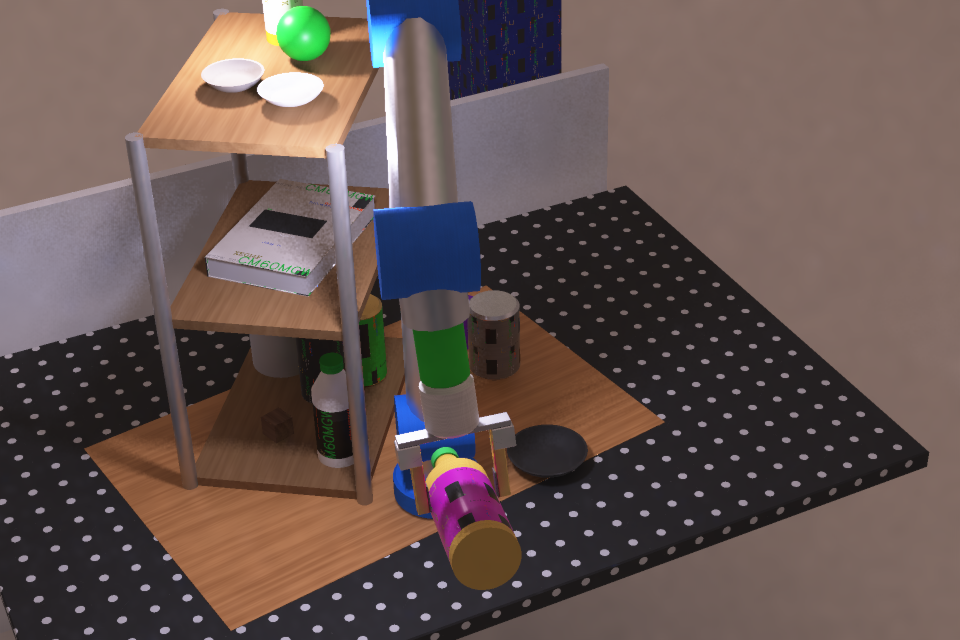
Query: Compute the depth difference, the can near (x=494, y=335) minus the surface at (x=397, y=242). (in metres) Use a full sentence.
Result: Relative to the camera, the can near (x=494, y=335) is deeper than the surface at (x=397, y=242) by 0.77 meters.
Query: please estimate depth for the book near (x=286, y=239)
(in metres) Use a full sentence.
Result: Measured from the camera, the book near (x=286, y=239) is 2.13 meters away.
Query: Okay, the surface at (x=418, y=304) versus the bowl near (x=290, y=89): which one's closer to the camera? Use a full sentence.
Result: Between the surface at (x=418, y=304) and the bowl near (x=290, y=89), the one that comes first in depth is the surface at (x=418, y=304).
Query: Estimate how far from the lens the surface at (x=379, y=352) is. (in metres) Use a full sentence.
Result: The camera depth at the surface at (x=379, y=352) is 2.32 meters.
